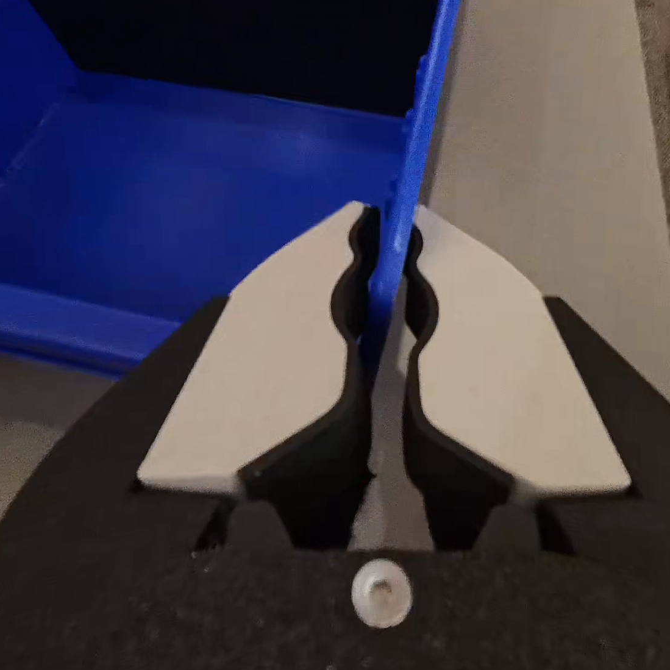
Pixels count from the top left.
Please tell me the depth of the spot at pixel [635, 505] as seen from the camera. Around 0.062 m.
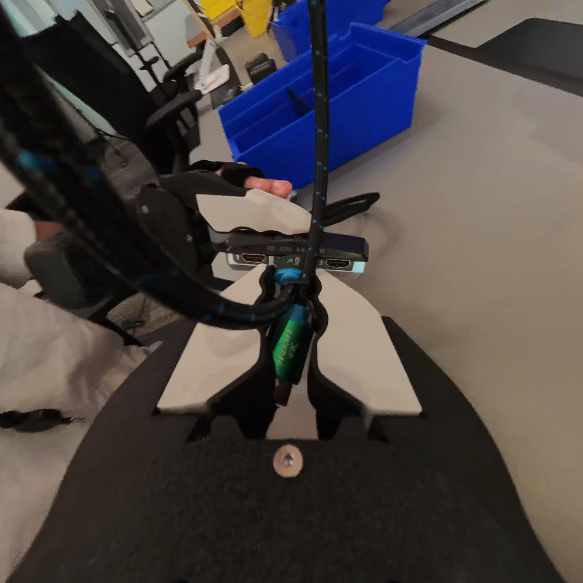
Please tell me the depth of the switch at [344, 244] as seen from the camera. Around 0.150 m.
